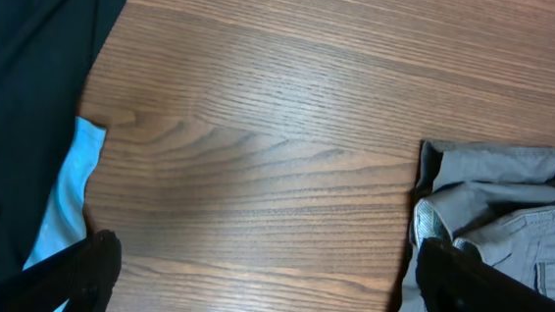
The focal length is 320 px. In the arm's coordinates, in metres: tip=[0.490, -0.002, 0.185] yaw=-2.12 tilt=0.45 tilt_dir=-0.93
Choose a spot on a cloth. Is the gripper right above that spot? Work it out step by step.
Cloth: pixel (499, 205)
Where the gripper would land: (231, 165)
Error right in the picture ≈ 0.257 m
Error up in the picture ≈ -0.039 m
Picture right, in the arm's axes = (cos(yaw), sin(yaw)) = (cos(-2.12), sin(-2.12)) = (-0.522, -0.853)
Picture up, in the arm's axes = (-sin(yaw), cos(yaw)) = (0.853, -0.522)
Move = error right × picture right + error up × picture up = 0.257 × (-0.522, -0.853) + (-0.039) × (0.853, -0.522) = (-0.167, -0.199) m
Goal = tip + move = (0.490, -0.002) + (-0.167, -0.199) = (0.323, -0.201) m
Distance to move = √((-0.167)² + (-0.199)²) = 0.260 m
Lined up (within 0.02 m)? 0.260 ≥ 0.02, so no
